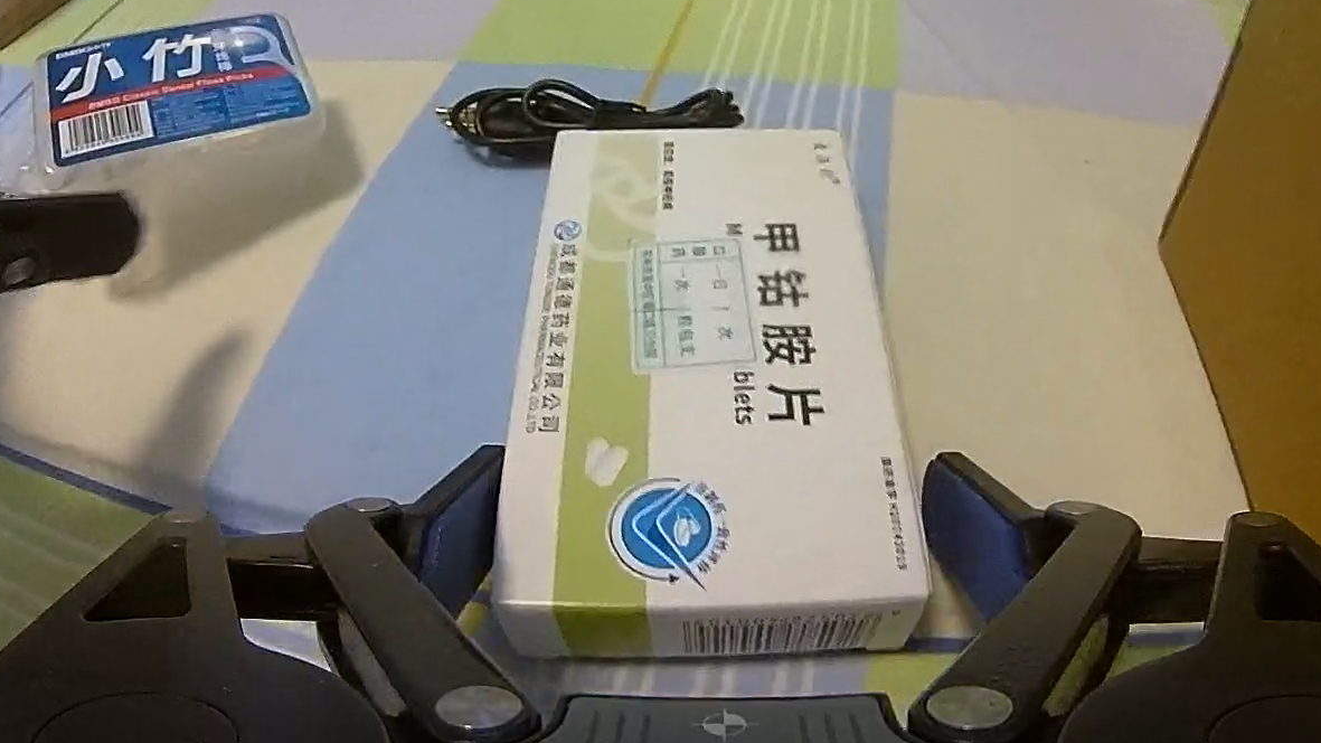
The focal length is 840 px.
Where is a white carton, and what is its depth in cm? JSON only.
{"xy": [703, 478], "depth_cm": 12.6}
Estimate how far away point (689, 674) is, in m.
0.124
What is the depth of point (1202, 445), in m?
0.170
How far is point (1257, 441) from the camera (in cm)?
15.6
